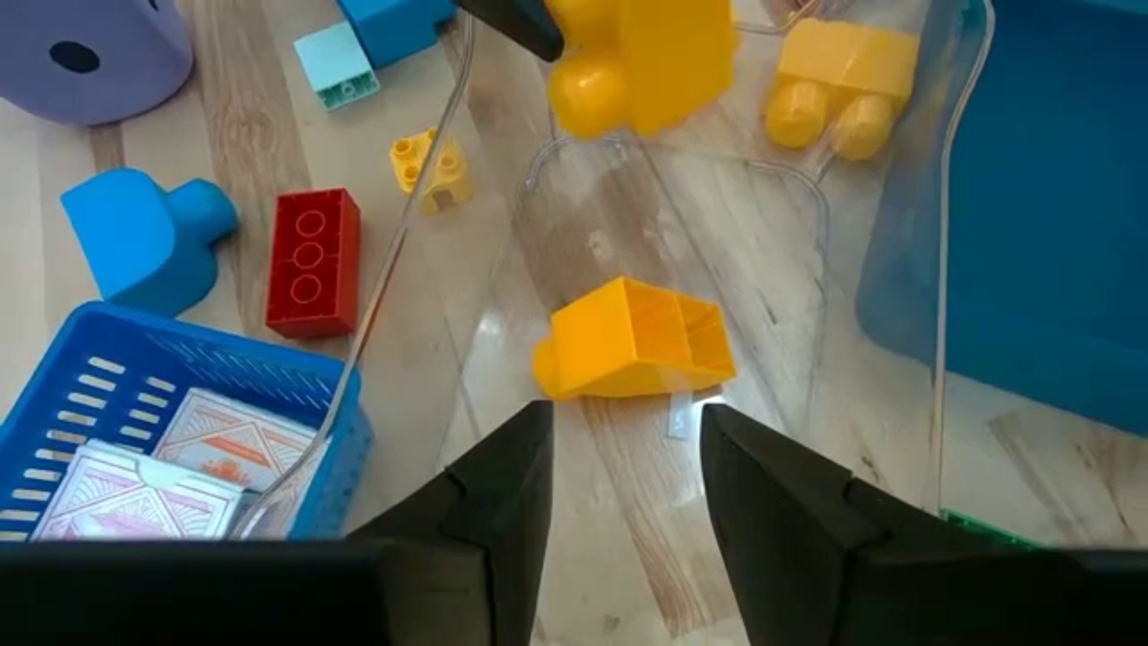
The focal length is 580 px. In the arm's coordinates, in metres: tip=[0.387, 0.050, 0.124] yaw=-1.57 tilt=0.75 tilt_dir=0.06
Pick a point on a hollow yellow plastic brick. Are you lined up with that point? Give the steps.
Hollow yellow plastic brick: pixel (635, 343)
Spot straight below the gripper: (618, 503)
Gap right in the picture ~ 0.005 m
Gap up in the picture ~ 0.046 m
Picture right, in the arm's axes = (cos(yaw), sin(yaw)) = (cos(-1.57), sin(-1.57)) = (0.001, -1.000)
Picture up, in the arm's axes = (-sin(yaw), cos(yaw)) = (1.000, 0.001)
Move = gap right * picture right + gap up * picture up = 0.005 * (0.001, -1.000) + 0.046 * (1.000, 0.001) = (0.046, -0.005) m
New position = tip + move = (0.387, 0.050) + (0.046, -0.005) = (0.433, 0.045) m
Length of the move = sqrt(0.046**2 + (-0.005)**2) = 0.046 m
Lined up (within 0.02 m)? 0.046 >= 0.02, so no
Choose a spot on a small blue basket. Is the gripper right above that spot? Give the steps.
Small blue basket: pixel (126, 359)
Spot straight below the gripper: (618, 503)
Gap right in the picture ~ -0.191 m
Gap up in the picture ~ 0.048 m
Picture right, in the arm's axes = (cos(yaw), sin(yaw)) = (cos(-1.57), sin(-1.57)) = (0.001, -1.000)
Picture up, in the arm's axes = (-sin(yaw), cos(yaw)) = (1.000, 0.001)
Move = gap right * picture right + gap up * picture up = -0.191 * (0.001, -1.000) + 0.048 * (1.000, 0.001) = (0.048, 0.191) m
New position = tip + move = (0.387, 0.050) + (0.048, 0.191) = (0.435, 0.241) m
Length of the move = sqrt(0.048**2 + 0.191**2) = 0.197 m
Lined up (within 0.02 m)? 0.197 >= 0.02, so no
